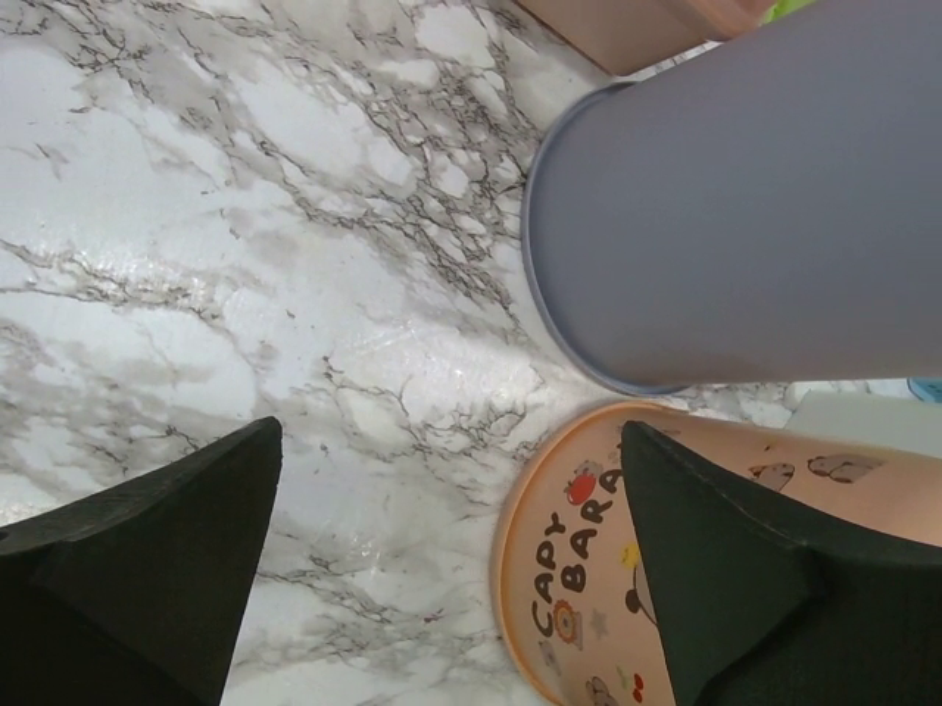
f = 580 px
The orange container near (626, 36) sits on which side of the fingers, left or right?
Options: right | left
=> right
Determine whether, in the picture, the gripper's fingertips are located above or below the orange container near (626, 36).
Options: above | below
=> below
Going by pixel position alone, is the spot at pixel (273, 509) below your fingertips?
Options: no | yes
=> yes
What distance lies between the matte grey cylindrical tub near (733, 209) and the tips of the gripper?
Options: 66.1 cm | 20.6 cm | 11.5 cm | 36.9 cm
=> 20.6 cm
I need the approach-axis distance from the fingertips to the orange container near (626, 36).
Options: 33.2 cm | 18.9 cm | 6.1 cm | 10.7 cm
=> 33.2 cm
